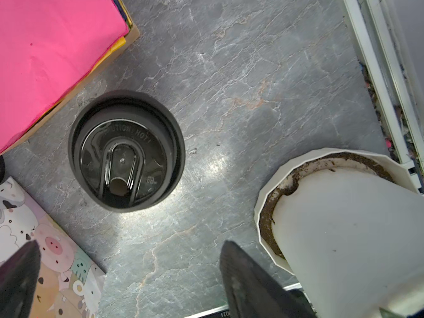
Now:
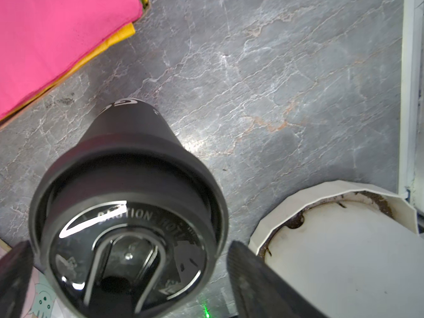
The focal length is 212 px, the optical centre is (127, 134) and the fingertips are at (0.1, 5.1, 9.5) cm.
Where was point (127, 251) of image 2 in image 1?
[122, 157]
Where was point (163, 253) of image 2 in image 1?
[141, 155]
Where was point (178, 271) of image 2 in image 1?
[153, 171]
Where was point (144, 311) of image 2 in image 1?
[135, 200]
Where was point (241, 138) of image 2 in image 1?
[227, 116]
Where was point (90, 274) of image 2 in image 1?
[101, 172]
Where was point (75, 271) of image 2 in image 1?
[92, 169]
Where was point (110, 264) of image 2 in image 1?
[113, 169]
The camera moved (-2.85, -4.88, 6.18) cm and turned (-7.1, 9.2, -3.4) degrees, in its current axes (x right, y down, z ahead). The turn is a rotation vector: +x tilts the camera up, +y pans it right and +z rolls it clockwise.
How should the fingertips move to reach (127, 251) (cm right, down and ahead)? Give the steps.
Match in image 1: (122, 157)
Lens distortion: small
Without the rotation = (122, 157) rotated by (7.1, -9.2, 3.4) degrees = (87, 129)
Disparity in y = 129 - 251 = -122 px
Pixels from centre = 129 - 134 = -5 px
Depth = (focal length × move down - pixels from centre × move ahead) / disparity = (212 × (-4.88) - (-5) × 6.18) / (-122) = (-1034.56 - (-30.9)) / (-122) = -1003.66 / (-122) = 8.2 cm
Right of the camera ≈ 0.0 cm
Down from the camera ≈ 4.2 cm
Offset = (right, down, depth) - fingertips = (0.0, 4.2, 8.2) - (0.1, 5.1, 9.5) = (-0.1, -0.9, -1.3) cm
Is that point where the fingertips would close? maybe
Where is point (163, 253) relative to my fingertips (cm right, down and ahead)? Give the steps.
Match in image 1: (141, 155)
Lens distortion: small
Without the rotation = (141, 155) rotated by (7.1, -9.2, 3.4) degrees = (106, 128)
Disparity in y = 128 - 253 = -125 px
Pixels from centre = 128 - 134 = -6 px
Depth = (focal length × move down - pixels from centre × move ahead) / disparity = (212 × (-4.88) - (-6) × 6.18) / (-125) = (-1034.56 - (-37.08)) / (-125) = -997.48 / (-125) = 8.0 cm
Right of the camera ≈ 1.3 cm
Down from the camera ≈ 4.1 cm
Offset = (right, down, depth) - fingertips = (1.3, 4.1, 8.0) - (0.1, 5.1, 9.5) = (1.2, -1.0, -1.5) cm
Is that point where the fingertips would close? maybe
